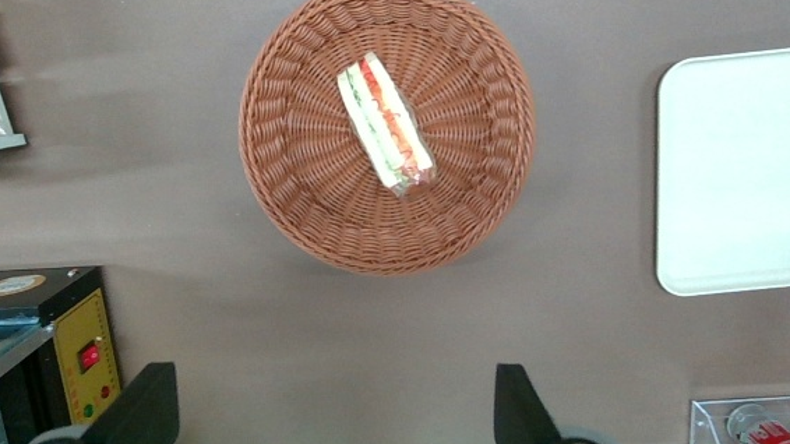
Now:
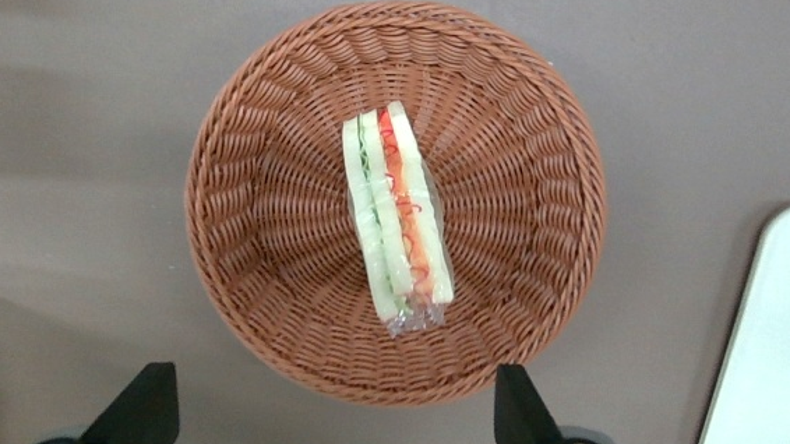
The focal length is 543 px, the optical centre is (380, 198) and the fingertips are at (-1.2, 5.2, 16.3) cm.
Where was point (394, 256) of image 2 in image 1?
[388, 147]
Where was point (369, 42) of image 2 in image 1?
[342, 16]
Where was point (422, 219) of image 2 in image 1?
[401, 121]
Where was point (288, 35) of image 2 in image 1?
[286, 22]
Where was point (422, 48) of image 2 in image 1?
[379, 11]
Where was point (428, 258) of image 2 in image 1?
[410, 143]
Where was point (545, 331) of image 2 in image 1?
[510, 191]
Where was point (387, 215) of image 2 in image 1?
[378, 125]
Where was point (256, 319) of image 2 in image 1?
[307, 230]
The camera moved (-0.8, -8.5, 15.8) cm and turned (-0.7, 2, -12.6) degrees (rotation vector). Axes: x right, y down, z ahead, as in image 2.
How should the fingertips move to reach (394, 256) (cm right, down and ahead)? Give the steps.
Match in image 1: (388, 147)
Lens distortion: small
Without the rotation = (388, 147) rotated by (0.7, -2, 12.6) degrees = (381, 141)
Shift in y = 141 − 256 = -115 px
Pixels from centre = 141 − 198 = -57 px
Depth = (focal length × move down − pixels from centre × move ahead) / shift = (543 × (-8.5) − (-57) × 15.8) / (-115) = (-4615.5 − (-900.6)) / (-115) = -3714.9 / (-115) = 32.3 cm
Right of the camera = (x − centre x) × depth / focal length = (394 − 380) × 32.3 / 543 = 0.8 cm
Down from the camera = (y − centre y) × depth / focal length = (256 − 198) × 32.3 / 543 = 3.5 cm
Offset = (right, down, depth) − fingertips = (0.8, 3.5, 32.3) − (-1.2, 5.2, 16.3) = (2.0, -1.7, 16.0) cm
Is that point where the fingertips would close? no
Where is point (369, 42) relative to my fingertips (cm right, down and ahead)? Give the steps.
Match in image 1: (342, 16)
Lens distortion: small
Without the rotation = (342, 16) rotated by (0.7, -2, 12.6) degrees = (365, 2)
Shift in y = 2 − 42 = -40 px
Pixels from centre = 2 − 198 = -196 px
Depth = (focal length × move down − pixels from centre × move ahead) / shift = (543 × (-8.5) − (-196) × 15.8) / (-40) = (-4615.5 − (-3096.8)) / (-40) = -1518.7 / (-40) = 38.0 cm
Right of the camera = (x − centre x) × depth / focal length = (369 − 380) × 38.0 / 543 = -0.8 cm
Down from the camera = (y − centre y) × depth / focal length = (42 − 198) × 38.0 / 543 = -10.9 cm
Offset = (right, down, depth) − fingertips = (-0.8, -10.9, 38.0) − (-1.2, 5.2, 16.3) = (0.4, -16.1, 21.7) cm
Is that point where the fingertips would close? no
